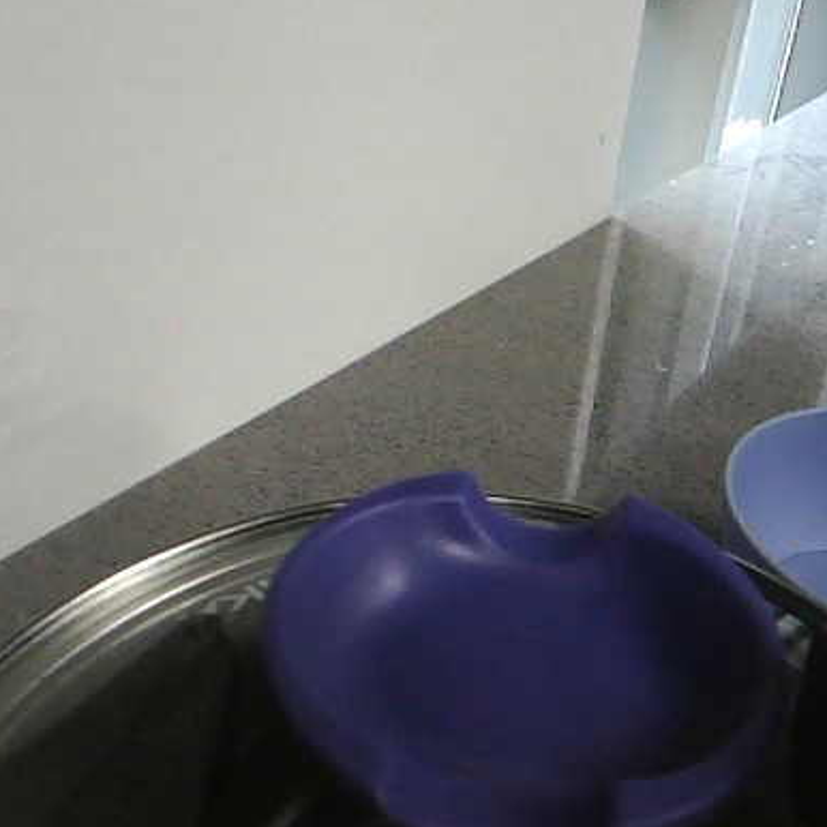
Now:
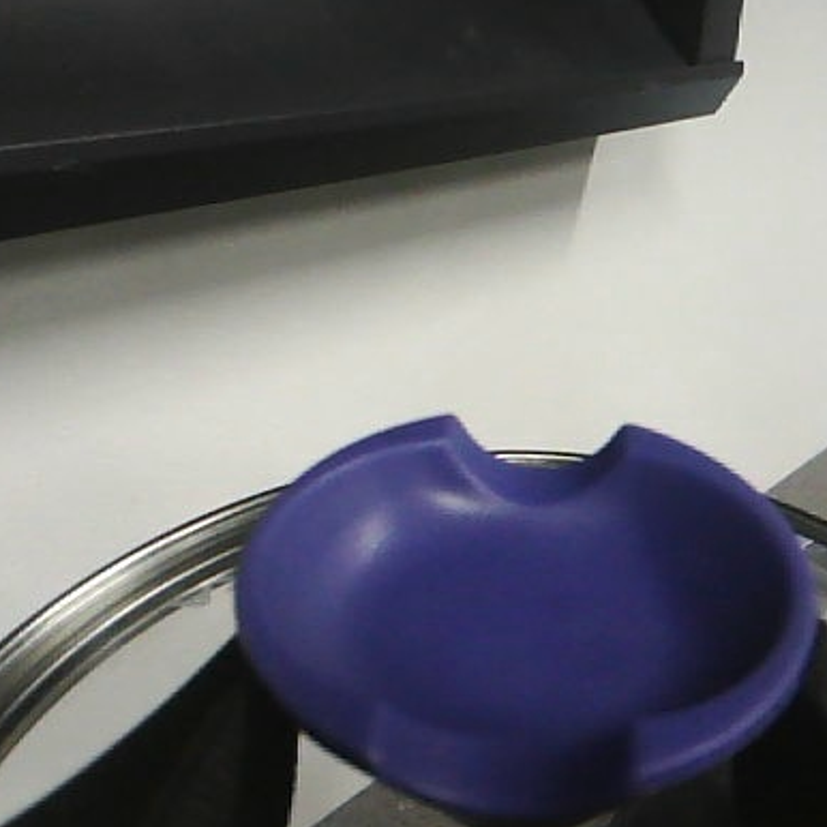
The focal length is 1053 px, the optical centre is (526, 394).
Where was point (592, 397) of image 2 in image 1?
[225, 121]
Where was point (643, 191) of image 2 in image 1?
out of view
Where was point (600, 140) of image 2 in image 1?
out of view
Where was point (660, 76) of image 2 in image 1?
out of view
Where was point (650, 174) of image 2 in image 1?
out of view
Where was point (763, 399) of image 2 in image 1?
[487, 167]
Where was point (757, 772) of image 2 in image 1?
on the gripper
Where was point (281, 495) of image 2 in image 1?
on the gripper
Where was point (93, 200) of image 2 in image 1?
out of view
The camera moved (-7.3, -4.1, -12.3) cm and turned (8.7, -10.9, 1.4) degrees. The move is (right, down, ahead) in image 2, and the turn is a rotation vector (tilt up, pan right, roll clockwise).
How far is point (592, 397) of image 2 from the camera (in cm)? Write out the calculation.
In image 1: (225, 121)
Lens distortion: small
With the camera's turn undone = (225, 121) rotated by (-8.7, 10.9, -1.4) degrees = (434, 298)
Disparity in x = 434 - 592 = -158 px
Pixels from centre = 434 - 526 = -92 px
Depth = (focal length * move right - pixels from centre * move ahead) / disparity = (1053 * (-7.3) - (-92) * (-12.3)) / (-158) = (-7686.9 - 1131.6) / (-158) = -8818.5 / (-158) = 55.8 cm
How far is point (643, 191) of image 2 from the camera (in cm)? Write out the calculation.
In image 1: out of view, so can't triangulate
Estimated depth ~ 55.0 cm
